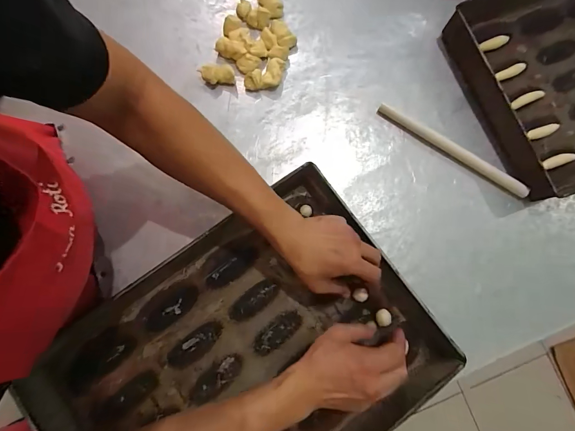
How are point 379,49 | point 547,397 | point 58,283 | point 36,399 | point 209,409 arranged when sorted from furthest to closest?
point 547,397
point 379,49
point 36,399
point 209,409
point 58,283

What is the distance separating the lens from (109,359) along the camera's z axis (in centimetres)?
48.3

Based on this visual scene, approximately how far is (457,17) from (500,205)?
1.095 feet

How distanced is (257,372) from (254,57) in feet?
1.711

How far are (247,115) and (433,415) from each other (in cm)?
140.3

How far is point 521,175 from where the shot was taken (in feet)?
1.691

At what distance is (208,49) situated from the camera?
56.6 cm

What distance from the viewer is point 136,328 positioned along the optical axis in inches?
19.41

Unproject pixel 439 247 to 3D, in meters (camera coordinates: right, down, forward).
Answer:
(0.253, 0.052, 0.517)

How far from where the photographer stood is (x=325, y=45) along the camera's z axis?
576 millimetres

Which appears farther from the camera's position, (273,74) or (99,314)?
(273,74)

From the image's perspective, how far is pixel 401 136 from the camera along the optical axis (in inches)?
21.33

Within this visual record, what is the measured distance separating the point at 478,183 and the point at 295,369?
16.66 inches

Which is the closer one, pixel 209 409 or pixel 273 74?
pixel 209 409

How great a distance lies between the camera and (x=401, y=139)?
0.541 m

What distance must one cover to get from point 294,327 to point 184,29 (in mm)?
567

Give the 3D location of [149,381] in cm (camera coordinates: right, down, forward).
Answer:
(-20.3, 24.4, 48.3)

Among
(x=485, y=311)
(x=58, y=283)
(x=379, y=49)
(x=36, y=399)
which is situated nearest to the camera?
(x=58, y=283)

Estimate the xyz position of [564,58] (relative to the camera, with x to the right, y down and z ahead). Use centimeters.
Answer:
(52.5, -29.8, 56.7)

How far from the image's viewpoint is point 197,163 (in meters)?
0.354

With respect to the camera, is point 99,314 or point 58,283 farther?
point 99,314

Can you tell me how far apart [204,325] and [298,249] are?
21.0 cm

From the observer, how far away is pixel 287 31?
562 millimetres
